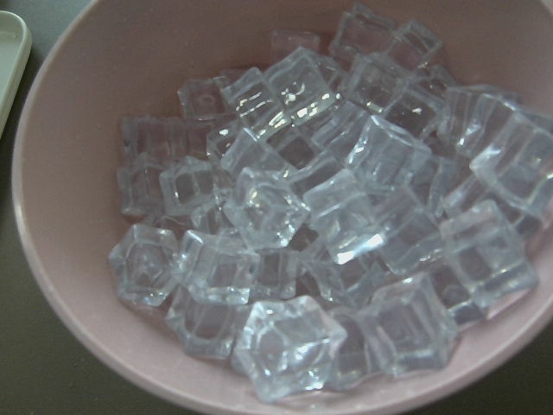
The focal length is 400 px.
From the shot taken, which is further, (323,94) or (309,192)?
(323,94)

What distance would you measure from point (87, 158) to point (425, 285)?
0.512 ft

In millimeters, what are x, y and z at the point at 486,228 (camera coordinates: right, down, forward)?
(71, 6, 136)

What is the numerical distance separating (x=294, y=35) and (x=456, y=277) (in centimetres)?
15.1

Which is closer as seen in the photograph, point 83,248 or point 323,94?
point 83,248

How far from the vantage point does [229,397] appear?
0.118m

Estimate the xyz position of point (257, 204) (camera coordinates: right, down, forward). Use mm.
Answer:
(-8, -2, 170)

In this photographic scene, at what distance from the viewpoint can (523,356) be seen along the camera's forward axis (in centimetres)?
18.7

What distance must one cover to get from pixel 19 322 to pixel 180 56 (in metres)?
0.171

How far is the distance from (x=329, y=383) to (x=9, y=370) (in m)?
0.187

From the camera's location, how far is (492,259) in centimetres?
13.1

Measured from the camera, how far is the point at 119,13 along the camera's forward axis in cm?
19.0

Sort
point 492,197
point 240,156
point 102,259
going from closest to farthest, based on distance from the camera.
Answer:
point 492,197, point 102,259, point 240,156

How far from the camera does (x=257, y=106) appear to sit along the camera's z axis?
203mm

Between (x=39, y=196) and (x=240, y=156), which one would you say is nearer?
(x=39, y=196)

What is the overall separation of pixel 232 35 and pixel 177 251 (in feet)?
0.399

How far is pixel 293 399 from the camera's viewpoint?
118 millimetres

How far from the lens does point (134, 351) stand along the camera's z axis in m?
0.128

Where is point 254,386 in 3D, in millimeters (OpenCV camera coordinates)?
(-7, 54, 123)

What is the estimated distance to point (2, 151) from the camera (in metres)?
0.265

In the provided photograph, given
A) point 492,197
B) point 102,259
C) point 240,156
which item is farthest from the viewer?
point 240,156

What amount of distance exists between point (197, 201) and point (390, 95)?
0.106m

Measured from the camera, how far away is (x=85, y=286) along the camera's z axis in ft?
0.495
